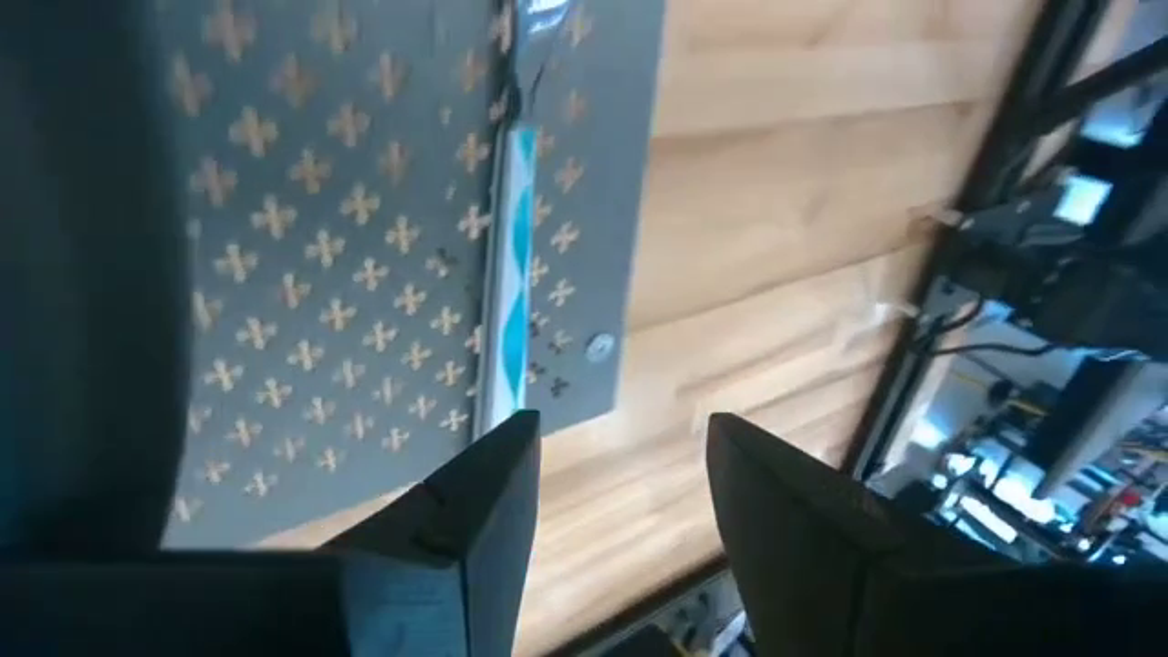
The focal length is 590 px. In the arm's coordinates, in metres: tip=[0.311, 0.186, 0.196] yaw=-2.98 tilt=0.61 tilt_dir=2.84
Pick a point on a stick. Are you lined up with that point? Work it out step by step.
Stick: pixel (511, 274)
Going straight down, the gripper lands at: (513, 305)
Error right in the picture ≈ 0.000 m
Error up in the picture ≈ 0.009 m
Picture right, in the arm's axes = (cos(yaw), sin(yaw)) = (cos(-2.98), sin(-2.98)) = (-0.987, -0.161)
Picture up, in the arm's axes = (-sin(yaw), cos(yaw)) = (0.161, -0.987)
Move = error right · picture right + error up · picture up = 0.000 · (-0.987, -0.161) + 0.009 · (0.161, -0.987) = (0.001, -0.009) m
Target = tip + move = (0.311, 0.186) + (0.001, -0.009) = (0.312, 0.177) m
Length of the move = √(0.001² + (-0.009)²) = 0.009 m
Lined up (within 0.02 m)? 0.009 < 0.02, so yes
